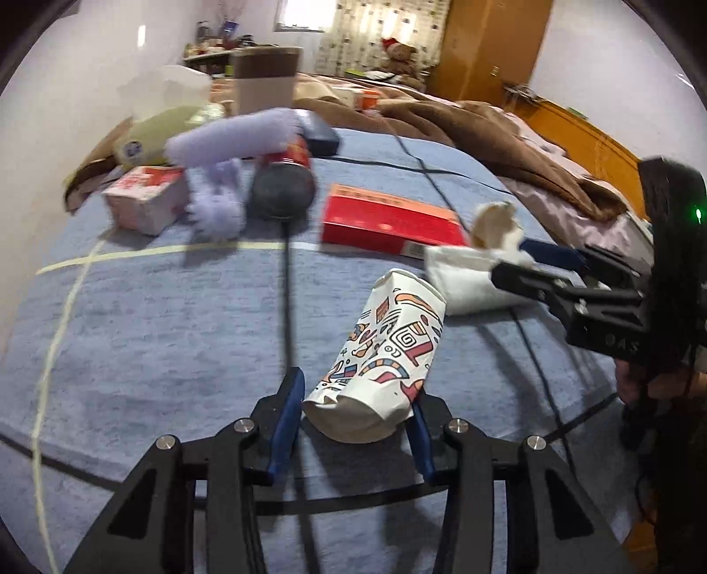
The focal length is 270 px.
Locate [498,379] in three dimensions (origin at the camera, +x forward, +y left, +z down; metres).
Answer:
(0.142, -0.089, 0.045)

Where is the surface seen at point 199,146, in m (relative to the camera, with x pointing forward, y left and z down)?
(0.157, 0.114, -0.121)

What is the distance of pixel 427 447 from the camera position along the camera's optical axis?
7.1 centimetres

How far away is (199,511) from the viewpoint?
74 millimetres

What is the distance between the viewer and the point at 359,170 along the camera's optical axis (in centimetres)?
26.9

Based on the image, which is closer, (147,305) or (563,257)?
(147,305)

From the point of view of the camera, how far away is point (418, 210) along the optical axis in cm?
20.2

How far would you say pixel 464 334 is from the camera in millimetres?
158

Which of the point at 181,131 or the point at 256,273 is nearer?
the point at 256,273

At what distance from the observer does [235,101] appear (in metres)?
0.24

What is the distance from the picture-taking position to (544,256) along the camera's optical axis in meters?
0.17

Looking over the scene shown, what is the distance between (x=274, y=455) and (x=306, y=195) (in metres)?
0.17

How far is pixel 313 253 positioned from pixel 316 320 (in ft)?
0.17

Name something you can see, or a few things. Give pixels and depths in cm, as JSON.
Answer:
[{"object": "crushed paper cup", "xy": [379, 353], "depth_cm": 9.7}]

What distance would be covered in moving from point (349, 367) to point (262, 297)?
0.241ft

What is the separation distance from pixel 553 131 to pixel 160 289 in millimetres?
1982

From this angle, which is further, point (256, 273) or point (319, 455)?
point (256, 273)

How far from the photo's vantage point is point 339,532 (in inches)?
3.27
